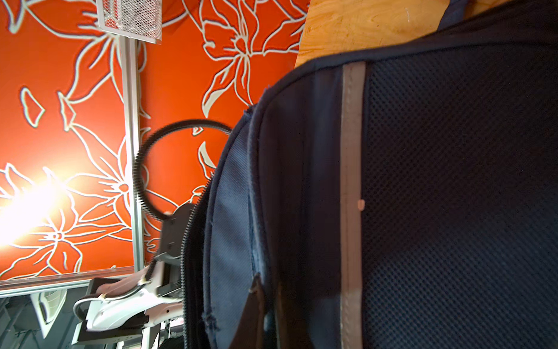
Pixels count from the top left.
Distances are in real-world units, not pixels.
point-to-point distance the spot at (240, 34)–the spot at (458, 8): 0.48 metres.
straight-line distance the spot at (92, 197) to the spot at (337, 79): 0.78 metres.
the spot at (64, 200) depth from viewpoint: 0.56 metres.
